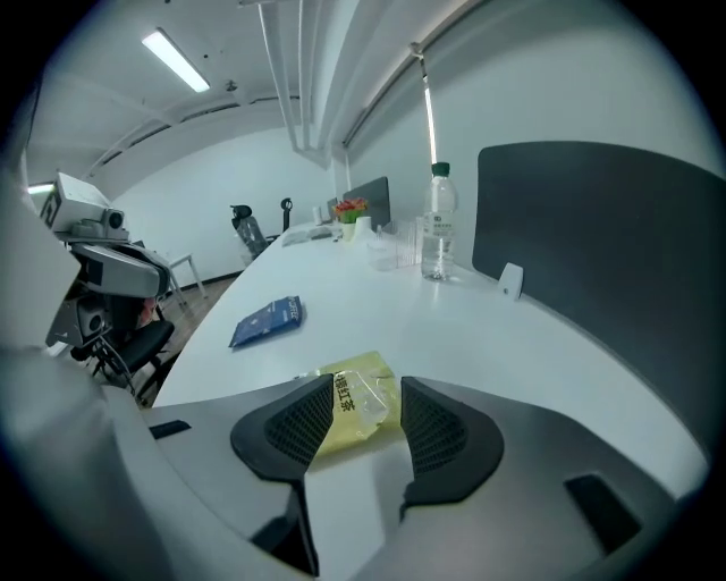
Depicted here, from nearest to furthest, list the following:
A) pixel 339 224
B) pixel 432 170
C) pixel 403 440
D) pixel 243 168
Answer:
pixel 403 440, pixel 432 170, pixel 339 224, pixel 243 168

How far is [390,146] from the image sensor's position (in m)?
0.969

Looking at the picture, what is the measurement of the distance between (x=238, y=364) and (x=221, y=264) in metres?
3.606

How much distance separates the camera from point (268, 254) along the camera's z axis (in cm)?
74.2

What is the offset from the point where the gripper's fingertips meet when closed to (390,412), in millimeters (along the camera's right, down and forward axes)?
(31, 48, 21)

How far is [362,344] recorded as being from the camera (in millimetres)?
203

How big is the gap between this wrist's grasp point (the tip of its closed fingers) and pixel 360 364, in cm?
6.3

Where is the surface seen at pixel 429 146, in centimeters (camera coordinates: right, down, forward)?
(32.6, -71.8, 66.1)

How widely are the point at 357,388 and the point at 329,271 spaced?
1.080 feet

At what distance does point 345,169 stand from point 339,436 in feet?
8.678

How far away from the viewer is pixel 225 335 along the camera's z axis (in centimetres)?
23.8

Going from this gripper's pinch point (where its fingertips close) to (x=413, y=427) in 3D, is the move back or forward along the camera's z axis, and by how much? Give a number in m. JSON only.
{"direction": "back", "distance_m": 0.024}

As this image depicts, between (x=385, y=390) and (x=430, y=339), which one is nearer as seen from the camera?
(x=385, y=390)

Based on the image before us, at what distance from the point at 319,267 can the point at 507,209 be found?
0.446 meters

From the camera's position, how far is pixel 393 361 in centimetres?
17.5

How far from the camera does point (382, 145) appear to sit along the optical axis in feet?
3.468

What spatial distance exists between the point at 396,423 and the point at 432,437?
0.059m

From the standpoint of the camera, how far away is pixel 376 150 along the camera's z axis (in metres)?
1.180

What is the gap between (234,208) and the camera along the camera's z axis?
151.6cm

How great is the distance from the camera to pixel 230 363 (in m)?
0.185

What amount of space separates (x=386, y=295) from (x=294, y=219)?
308.5cm

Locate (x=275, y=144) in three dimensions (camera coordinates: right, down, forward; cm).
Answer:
(-147.6, -250.5, 216.9)

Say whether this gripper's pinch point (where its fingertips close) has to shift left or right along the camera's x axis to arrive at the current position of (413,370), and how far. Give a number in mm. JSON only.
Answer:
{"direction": "right", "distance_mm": 58}

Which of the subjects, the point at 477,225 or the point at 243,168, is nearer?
the point at 477,225

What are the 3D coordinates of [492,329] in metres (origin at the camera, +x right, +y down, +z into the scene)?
(0.169, 0.047, 0.190)

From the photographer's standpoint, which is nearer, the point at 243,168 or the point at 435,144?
the point at 435,144

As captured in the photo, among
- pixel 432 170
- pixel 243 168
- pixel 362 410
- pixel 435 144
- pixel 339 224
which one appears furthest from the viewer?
pixel 243 168
